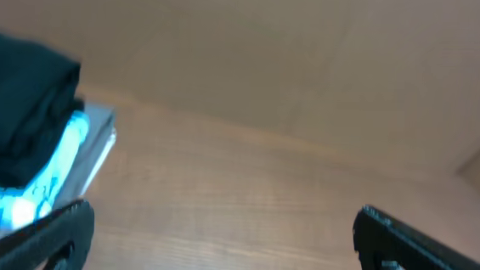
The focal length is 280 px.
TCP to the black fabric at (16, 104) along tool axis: 0.212 m.
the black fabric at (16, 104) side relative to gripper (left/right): Left.
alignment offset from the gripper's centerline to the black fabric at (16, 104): Left 0.236 m, down 0.049 m.
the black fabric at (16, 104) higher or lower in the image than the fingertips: Higher.
